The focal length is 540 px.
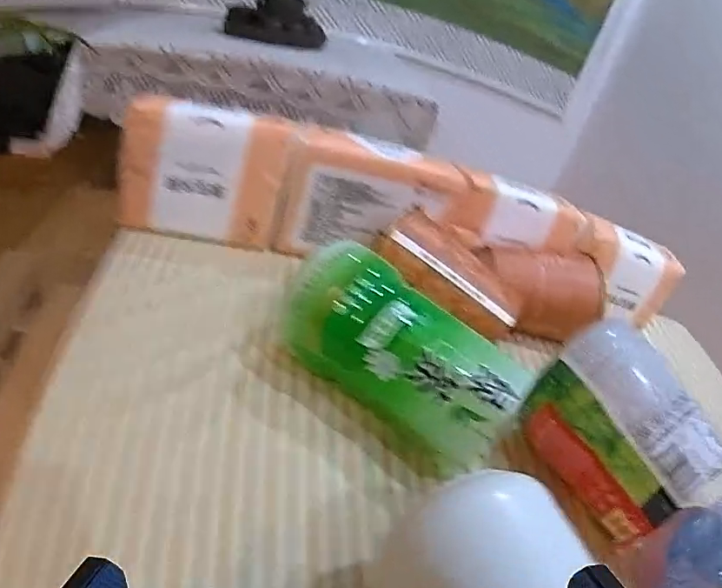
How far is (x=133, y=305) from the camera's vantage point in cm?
27.9

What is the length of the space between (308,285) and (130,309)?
0.351 ft

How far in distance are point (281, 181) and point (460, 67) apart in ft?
4.881

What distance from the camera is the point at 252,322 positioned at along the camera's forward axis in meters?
0.298

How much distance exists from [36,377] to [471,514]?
0.228m

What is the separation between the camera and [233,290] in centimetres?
31.6

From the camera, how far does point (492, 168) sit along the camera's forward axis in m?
1.821

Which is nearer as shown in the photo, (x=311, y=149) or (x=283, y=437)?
(x=283, y=437)

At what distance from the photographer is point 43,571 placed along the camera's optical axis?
0.479 ft

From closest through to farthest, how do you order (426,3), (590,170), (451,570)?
(451,570) < (426,3) < (590,170)

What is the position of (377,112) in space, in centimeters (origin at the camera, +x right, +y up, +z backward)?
(3.2, 34.8, -98.3)

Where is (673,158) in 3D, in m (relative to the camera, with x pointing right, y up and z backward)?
(0.861, 0.420, -1.287)

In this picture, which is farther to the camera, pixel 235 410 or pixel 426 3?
pixel 426 3

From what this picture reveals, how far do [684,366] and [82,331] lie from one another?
495mm

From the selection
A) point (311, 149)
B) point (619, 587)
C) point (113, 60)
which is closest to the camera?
point (619, 587)

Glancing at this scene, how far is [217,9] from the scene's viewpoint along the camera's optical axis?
143.6 cm

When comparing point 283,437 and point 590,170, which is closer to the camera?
point 283,437

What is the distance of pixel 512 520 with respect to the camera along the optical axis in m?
0.147

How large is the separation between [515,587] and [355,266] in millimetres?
158

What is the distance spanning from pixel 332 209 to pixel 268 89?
2.293ft

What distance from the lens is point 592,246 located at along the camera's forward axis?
392 millimetres

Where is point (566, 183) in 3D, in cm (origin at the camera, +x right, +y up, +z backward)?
(72.3, 41.8, -178.7)

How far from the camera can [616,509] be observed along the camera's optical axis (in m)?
0.217
